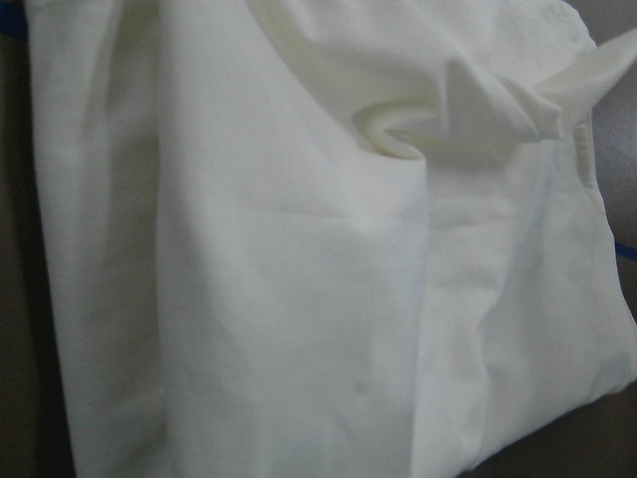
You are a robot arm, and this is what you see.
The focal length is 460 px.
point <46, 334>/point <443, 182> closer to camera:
point <46, 334>
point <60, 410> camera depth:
13.2 centimeters
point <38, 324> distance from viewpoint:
13.0 centimeters
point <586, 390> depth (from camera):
27.8 centimeters
